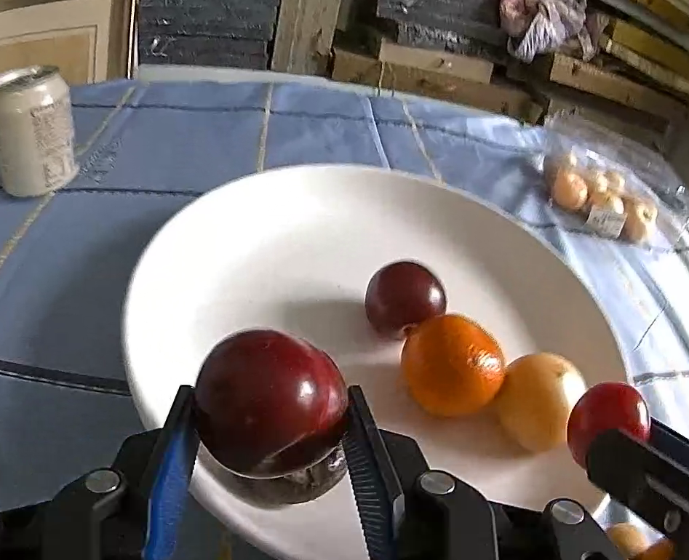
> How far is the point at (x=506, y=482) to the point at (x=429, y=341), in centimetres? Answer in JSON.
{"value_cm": 7.5}
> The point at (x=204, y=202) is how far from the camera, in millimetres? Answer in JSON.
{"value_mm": 236}
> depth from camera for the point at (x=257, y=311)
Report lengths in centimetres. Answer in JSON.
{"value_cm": 22.5}
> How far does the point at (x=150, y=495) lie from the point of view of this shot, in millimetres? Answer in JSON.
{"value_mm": 70}
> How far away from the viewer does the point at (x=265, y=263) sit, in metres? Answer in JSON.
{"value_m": 0.248}
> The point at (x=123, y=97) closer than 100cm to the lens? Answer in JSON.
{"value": true}
